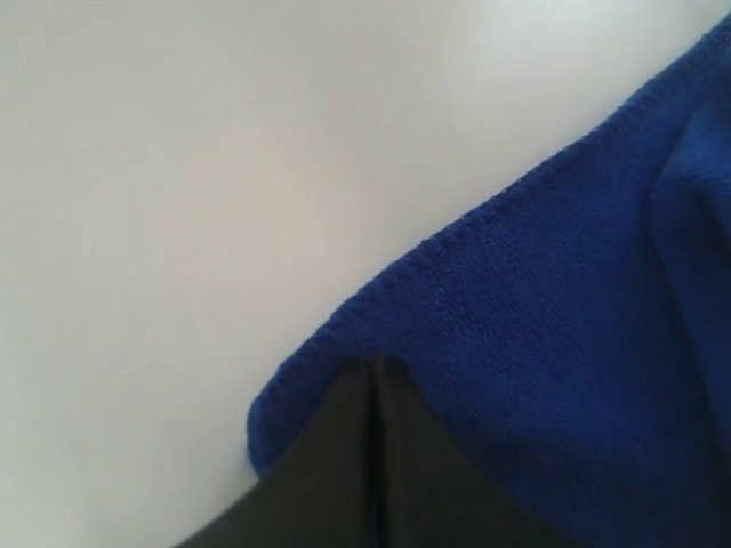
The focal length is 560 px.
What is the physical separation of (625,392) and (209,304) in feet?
0.327

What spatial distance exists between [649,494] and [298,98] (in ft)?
0.424

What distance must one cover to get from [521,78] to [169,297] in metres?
0.113

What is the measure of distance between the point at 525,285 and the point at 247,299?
67 millimetres

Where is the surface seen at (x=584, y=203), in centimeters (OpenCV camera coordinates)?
(5.4, -1.1, 13.7)

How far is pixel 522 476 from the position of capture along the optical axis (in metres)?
0.124

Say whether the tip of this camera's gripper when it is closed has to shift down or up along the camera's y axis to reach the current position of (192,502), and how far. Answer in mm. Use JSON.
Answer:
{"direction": "down", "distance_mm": 24}

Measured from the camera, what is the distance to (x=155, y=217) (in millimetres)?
144

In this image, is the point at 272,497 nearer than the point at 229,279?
Yes

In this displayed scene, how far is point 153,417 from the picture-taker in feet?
0.426

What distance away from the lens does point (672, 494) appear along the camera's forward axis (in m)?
0.125

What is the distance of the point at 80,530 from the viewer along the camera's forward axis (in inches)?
4.81

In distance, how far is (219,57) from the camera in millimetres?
159

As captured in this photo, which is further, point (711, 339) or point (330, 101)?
point (330, 101)

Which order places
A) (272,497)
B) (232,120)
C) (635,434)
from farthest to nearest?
(232,120) > (635,434) > (272,497)

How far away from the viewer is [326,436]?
0.084 metres

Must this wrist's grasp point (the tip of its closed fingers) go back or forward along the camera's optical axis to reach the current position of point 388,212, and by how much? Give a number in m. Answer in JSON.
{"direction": "forward", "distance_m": 0.028}

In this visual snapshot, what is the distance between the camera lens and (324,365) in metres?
0.122

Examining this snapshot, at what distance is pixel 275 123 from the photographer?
15.4cm

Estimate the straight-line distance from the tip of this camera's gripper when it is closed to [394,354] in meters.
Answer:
0.011

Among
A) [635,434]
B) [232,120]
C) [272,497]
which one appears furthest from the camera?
[232,120]

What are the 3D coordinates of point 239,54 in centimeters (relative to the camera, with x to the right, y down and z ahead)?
(-3.5, -5.5, 16.0)

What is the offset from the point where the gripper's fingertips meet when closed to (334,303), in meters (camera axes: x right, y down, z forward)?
(-0.009, -0.018, 0.020)

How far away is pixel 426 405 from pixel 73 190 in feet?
0.352

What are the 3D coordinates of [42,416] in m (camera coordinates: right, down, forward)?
(-0.073, 0.038, 0.129)

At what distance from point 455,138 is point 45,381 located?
0.390ft
